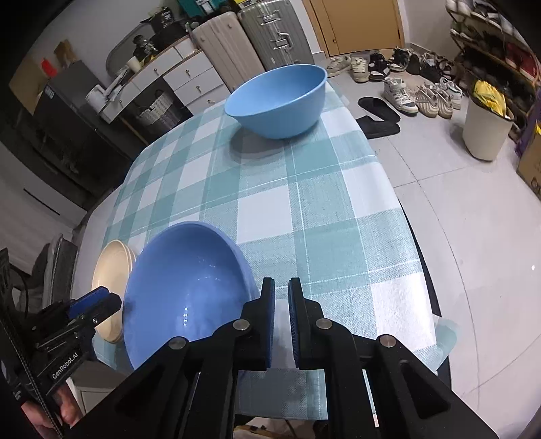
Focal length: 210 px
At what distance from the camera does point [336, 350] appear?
0.062 m
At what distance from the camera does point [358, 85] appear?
1.041 m
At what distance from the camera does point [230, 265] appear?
0.199 m
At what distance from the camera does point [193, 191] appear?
0.350 m
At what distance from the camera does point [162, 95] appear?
1.161 m
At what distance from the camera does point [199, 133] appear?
0.453 m
